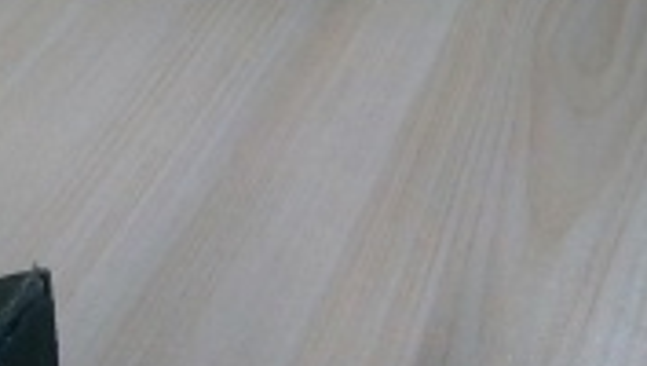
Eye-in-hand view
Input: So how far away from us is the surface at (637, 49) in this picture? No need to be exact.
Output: About 20 cm.
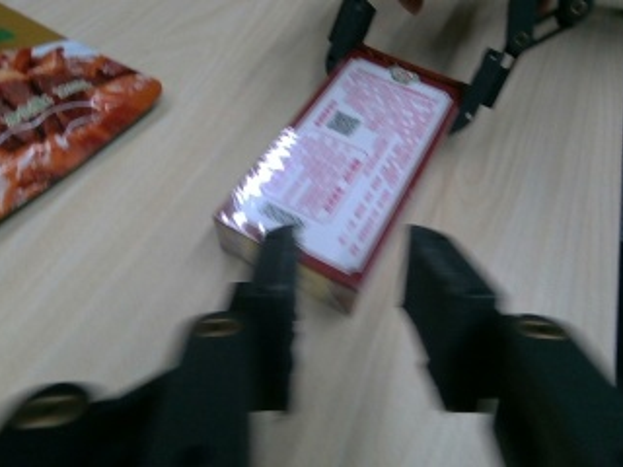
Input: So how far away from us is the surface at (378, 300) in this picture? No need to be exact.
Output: About 16 cm.
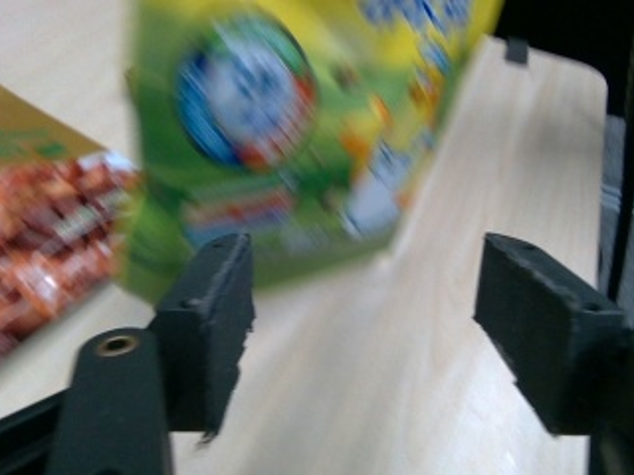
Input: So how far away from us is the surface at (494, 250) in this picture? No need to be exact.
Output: About 10 cm.
